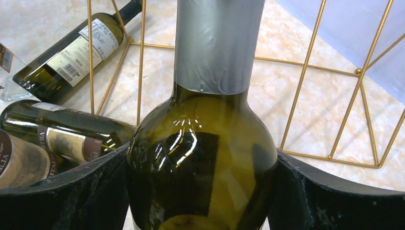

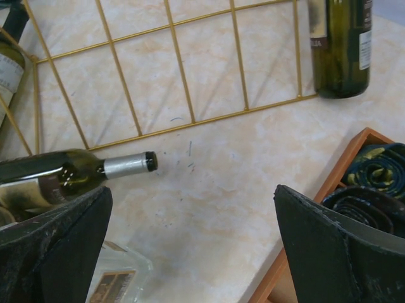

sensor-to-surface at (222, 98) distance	17 in
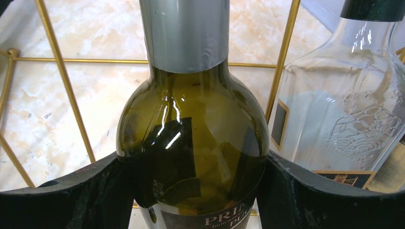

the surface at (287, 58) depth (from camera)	12 in
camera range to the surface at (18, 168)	9 in
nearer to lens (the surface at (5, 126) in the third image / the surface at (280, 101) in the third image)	the surface at (280, 101) in the third image
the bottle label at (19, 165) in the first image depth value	9 in
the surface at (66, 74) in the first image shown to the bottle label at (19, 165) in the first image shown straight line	8 in
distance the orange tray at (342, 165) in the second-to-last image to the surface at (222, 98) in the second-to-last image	8 in
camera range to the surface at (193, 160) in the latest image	3 in
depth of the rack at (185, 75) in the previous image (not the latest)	18 in
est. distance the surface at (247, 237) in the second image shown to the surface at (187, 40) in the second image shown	14 in
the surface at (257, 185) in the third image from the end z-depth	4 in
